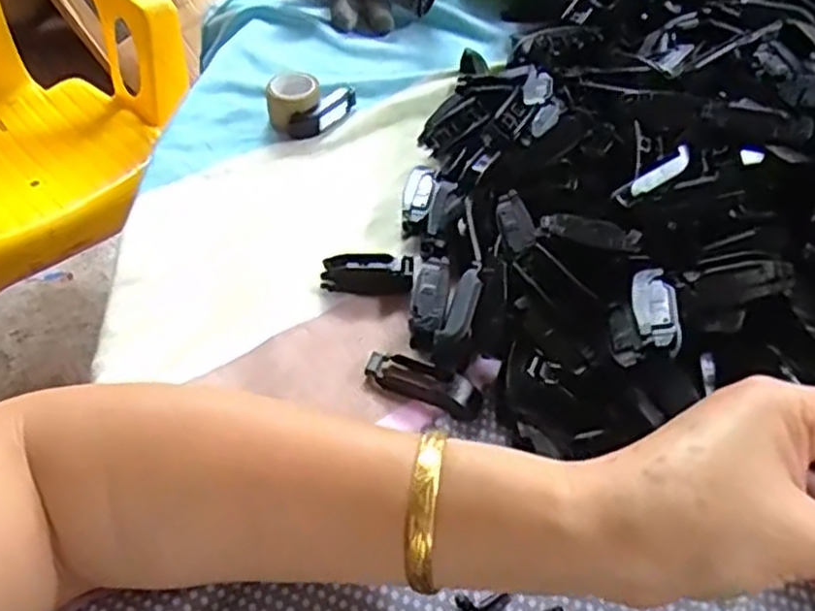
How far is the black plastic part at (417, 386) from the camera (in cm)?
35.6
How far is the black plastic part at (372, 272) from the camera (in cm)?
39.8
